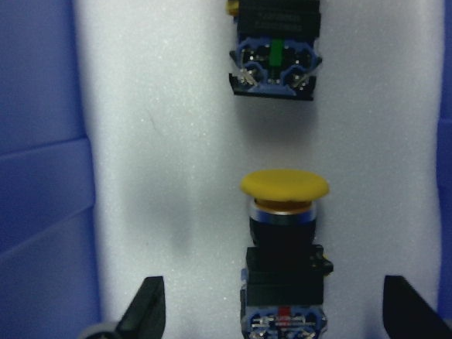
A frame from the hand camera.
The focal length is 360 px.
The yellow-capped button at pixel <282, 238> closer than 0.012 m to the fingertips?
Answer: Nope.
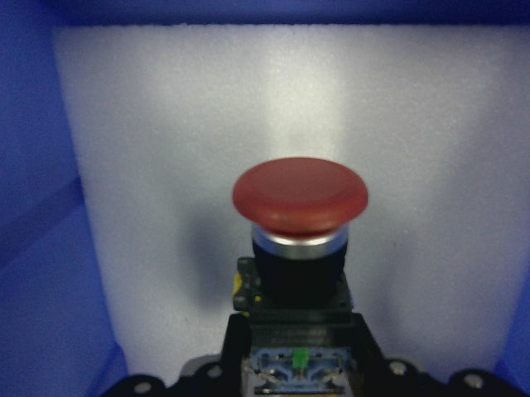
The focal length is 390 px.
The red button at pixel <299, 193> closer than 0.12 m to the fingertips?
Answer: Yep.
